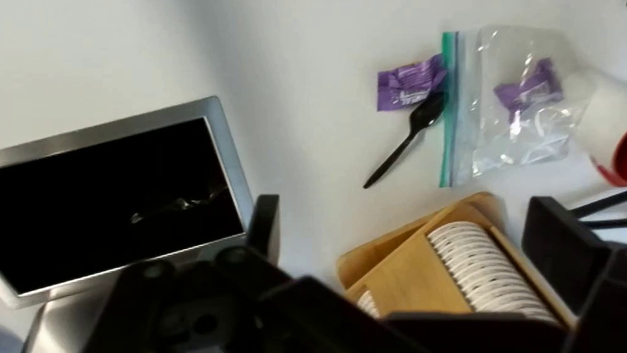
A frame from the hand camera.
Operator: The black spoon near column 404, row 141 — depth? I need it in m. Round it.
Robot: 0.49 m from the camera.
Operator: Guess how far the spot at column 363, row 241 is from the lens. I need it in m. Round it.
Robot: The camera is 0.58 m from the spot at column 363, row 241.
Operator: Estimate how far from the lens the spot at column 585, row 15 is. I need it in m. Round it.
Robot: It's about 0.45 m away.
